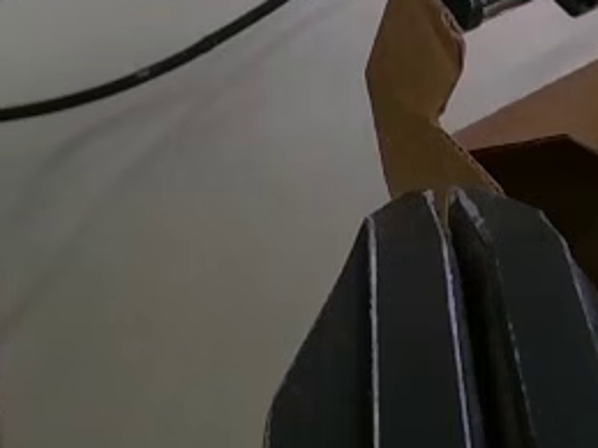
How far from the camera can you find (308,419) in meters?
0.067

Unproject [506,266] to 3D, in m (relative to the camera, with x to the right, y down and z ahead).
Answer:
(0.017, 0.004, 0.074)

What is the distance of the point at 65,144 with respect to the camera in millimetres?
338

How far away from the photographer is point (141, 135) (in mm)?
327

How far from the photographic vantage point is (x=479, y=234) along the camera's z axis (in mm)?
80

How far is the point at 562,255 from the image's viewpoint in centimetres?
7.6

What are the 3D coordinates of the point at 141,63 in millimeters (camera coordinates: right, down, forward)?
(-58, -61, 348)

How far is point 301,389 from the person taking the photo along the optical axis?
0.231ft

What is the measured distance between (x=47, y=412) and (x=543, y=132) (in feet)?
0.560

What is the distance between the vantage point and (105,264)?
29.9 centimetres

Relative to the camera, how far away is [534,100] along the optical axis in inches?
7.25

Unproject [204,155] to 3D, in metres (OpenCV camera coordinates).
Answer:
(-0.031, -0.023, 0.311)

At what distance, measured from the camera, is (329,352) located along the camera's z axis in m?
0.071

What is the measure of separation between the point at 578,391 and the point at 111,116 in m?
0.293
